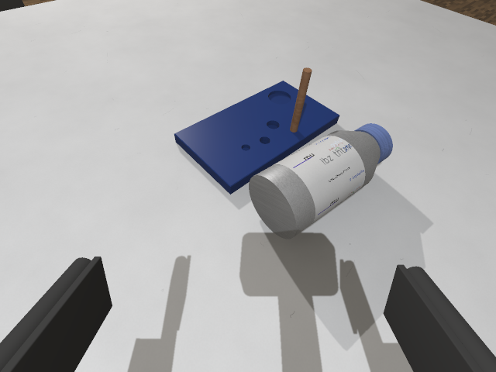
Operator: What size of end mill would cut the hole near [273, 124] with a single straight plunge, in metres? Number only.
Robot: 0.01
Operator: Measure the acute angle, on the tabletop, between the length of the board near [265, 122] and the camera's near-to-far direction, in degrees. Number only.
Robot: 44
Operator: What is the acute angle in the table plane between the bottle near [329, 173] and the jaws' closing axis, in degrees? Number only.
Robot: 39
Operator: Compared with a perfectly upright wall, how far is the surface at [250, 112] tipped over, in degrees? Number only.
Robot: 90
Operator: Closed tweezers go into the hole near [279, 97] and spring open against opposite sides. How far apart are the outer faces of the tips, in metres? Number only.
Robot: 0.02
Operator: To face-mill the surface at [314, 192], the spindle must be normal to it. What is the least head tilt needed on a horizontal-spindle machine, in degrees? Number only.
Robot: 50
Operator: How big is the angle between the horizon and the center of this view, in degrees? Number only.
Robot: 52
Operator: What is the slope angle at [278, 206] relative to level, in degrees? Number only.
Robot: 90
